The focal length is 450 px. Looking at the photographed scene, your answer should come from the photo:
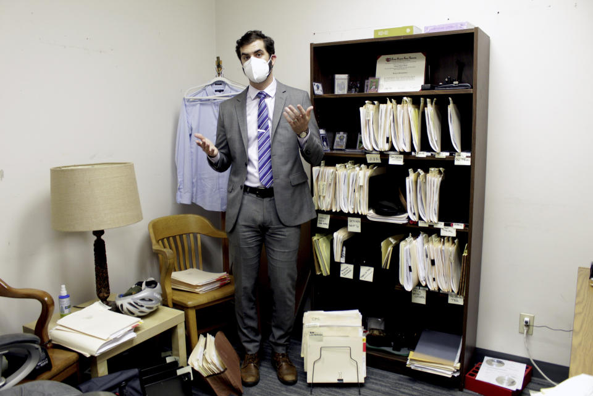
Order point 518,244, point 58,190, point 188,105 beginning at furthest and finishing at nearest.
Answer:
1. point 188,105
2. point 518,244
3. point 58,190

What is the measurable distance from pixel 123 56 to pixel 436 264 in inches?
83.8

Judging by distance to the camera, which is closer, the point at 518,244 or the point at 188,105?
the point at 518,244

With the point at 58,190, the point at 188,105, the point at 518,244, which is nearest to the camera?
the point at 58,190

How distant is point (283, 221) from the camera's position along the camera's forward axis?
235cm

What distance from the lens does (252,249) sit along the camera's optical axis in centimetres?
243

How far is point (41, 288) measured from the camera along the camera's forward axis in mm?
2287

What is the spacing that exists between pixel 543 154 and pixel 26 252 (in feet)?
8.79

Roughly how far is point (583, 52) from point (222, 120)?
1.85m

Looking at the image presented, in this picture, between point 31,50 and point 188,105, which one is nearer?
point 31,50

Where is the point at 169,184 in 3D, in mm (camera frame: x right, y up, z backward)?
(-858, 94, -3020)

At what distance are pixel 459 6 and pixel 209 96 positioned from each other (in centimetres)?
158

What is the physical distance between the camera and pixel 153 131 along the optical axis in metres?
2.88

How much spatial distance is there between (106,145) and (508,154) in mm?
2248

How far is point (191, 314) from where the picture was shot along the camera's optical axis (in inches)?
97.4

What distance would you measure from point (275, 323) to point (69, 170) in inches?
52.0

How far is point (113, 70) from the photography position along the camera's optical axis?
102 inches

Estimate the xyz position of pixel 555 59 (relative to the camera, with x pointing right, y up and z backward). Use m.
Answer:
(1.30, 0.70, -2.25)

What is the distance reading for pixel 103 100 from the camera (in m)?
2.54

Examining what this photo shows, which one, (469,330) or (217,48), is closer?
(469,330)

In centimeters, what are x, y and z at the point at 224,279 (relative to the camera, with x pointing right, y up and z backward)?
(-44, -50, -271)

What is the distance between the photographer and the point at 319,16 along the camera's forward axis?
9.45ft

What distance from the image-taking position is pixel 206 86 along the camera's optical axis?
300cm
